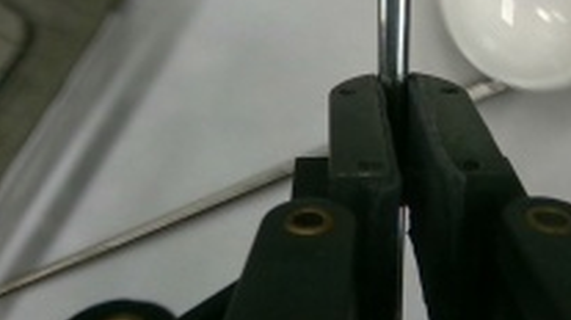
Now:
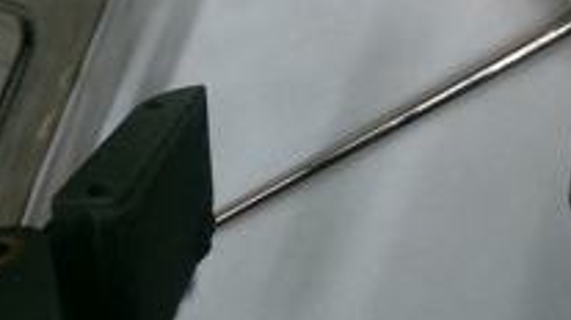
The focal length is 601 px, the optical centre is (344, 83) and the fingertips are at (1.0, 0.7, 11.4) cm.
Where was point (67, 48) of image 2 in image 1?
[56, 61]
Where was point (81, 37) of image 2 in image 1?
[70, 55]
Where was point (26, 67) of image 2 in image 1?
[25, 55]
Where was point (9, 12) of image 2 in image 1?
[19, 13]
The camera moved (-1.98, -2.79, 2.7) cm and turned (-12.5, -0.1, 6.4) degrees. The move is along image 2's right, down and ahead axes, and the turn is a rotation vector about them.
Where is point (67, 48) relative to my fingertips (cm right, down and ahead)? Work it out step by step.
Same point in image 1: (56, 61)
Lens distortion: small
With the camera's turn undone = (56, 61) rotated by (12.5, 0.1, -6.4) degrees = (42, -39)
Disparity in y = -39 - 48 = -87 px
Pixels from centre = -39 - 83 = -122 px
Depth = (focal length * move down - pixels from centre * move ahead) / disparity = (601 * (-2.79) - (-122) * 2.7) / (-87) = (-1676.79 - (-329.4)) / (-87) = -1347.39 / (-87) = 15.5 cm
Right of the camera = (x - centre x) * depth / focal length = (67 - 344) * 15.5 / 601 = -7.1 cm
Down from the camera = (y - centre y) * depth / focal length = (48 - 83) * 15.5 / 601 = -0.9 cm
From the fingertips = (right, down, depth) - fingertips = (-7.1, -0.9, 15.5) - (1.0, 0.7, 11.4) = (-8.1, -1.6, 4.1) cm
If I closed now, would that point be between the fingertips? no
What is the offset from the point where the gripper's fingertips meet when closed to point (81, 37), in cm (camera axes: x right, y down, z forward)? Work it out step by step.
Same point in image 1: (70, 55)
Lens distortion: small
With the camera's turn undone = (70, 55) rotated by (12.5, 0.1, -6.4) degrees = (54, -47)
Disparity in y = -47 - 37 = -84 px
Pixels from centre = -47 - 83 = -130 px
Depth = (focal length * move down - pixels from centre * move ahead) / disparity = (601 * (-2.79) - (-130) * 2.7) / (-84) = (-1676.79 - (-351)) / (-84) = -1325.79 / (-84) = 15.8 cm
Right of the camera = (x - centre x) * depth / focal length = (81 - 344) * 15.8 / 601 = -6.9 cm
Down from the camera = (y - centre y) * depth / focal length = (37 - 83) * 15.8 / 601 = -1.2 cm
From the fingertips = (right, down, depth) - fingertips = (-6.9, -1.2, 15.8) - (1.0, 0.7, 11.4) = (-7.9, -1.9, 4.4) cm
If I closed now, would that point be between the fingertips? no
